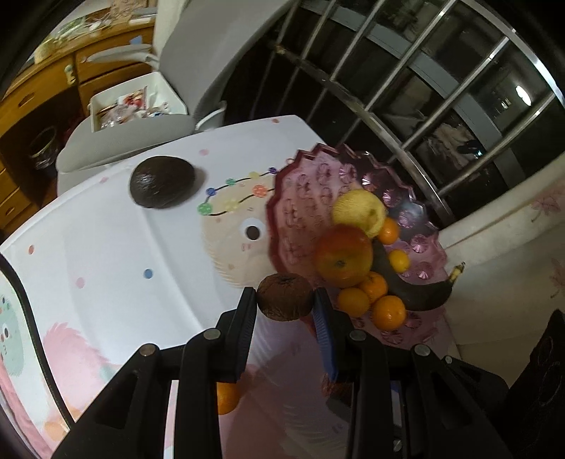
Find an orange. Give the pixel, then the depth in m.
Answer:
[228,397], 0.147 m

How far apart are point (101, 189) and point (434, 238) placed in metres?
0.481

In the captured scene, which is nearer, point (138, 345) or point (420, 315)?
point (138, 345)

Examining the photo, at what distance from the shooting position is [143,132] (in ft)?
0.791

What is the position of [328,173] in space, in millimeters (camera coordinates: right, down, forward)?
(61, -87, 273)

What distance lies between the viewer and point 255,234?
9.99 inches

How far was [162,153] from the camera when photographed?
9.95 inches

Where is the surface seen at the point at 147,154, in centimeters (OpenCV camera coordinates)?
(-18.7, -12.0, 24.5)

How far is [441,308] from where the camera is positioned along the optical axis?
0.717 ft

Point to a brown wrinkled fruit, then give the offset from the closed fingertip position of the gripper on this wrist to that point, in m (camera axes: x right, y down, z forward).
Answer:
[284,298], offset (0.002, -0.004, -0.021)

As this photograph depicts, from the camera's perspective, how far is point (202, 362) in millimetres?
61

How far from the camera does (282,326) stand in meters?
0.222

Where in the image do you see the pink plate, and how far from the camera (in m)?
[304, 198], 0.253 m

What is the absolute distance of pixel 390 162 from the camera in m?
0.400

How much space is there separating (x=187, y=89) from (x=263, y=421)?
61.1 centimetres

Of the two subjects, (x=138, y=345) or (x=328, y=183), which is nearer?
(x=138, y=345)

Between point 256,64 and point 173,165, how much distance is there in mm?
597

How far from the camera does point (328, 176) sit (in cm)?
27.6

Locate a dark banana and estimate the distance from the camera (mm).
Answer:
[413, 293], 230 mm

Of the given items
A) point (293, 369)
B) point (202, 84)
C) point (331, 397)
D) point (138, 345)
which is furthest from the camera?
point (202, 84)

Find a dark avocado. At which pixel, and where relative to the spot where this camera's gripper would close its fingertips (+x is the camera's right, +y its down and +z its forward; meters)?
[161, 186], offset (-0.123, -0.090, 0.065)

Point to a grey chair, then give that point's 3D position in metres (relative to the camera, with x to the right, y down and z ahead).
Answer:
[184,64], at (-0.241, -0.435, 0.366)

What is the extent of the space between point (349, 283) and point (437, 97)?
0.379 metres
